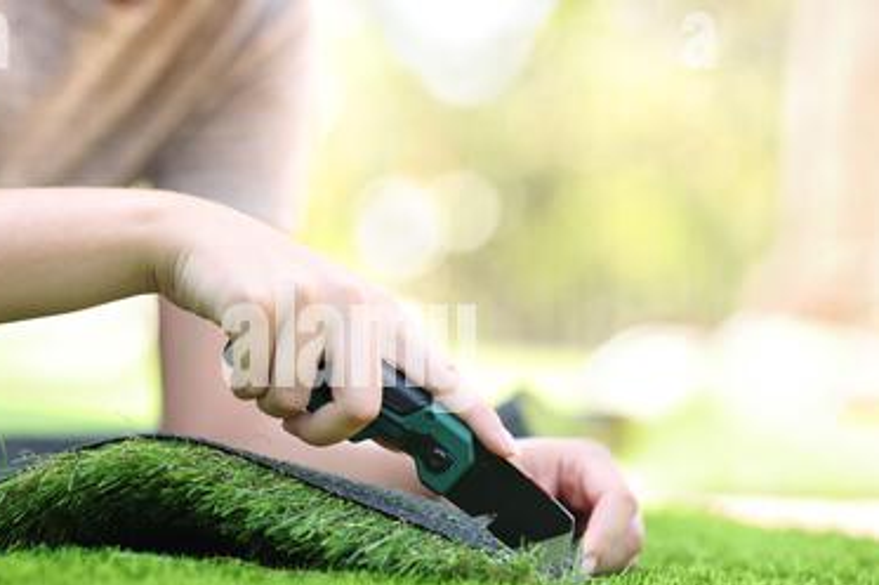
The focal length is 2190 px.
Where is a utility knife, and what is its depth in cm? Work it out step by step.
Pixel: (467, 470)
Endpoints: (321, 371), (573, 555)
Apparent span = sqrt((573 - 321)**2 + (555 - 371)**2) = 312 px
True span ~ 13.0 cm
Distance = focal length * true span / apparent span = 2190 * 13.0 / 312 = 91.2 cm
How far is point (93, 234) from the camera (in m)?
0.89
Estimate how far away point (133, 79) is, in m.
1.21
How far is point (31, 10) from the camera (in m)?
1.13
